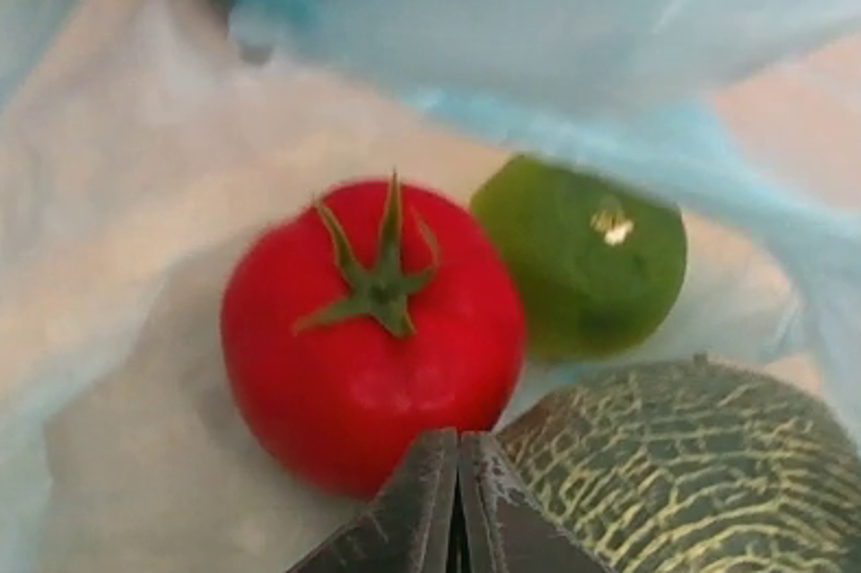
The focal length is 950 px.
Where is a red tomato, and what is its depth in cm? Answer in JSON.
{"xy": [374, 316], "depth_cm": 22.7}
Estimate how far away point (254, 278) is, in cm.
23.6
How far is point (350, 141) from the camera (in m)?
0.336
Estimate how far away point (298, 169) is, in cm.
32.1
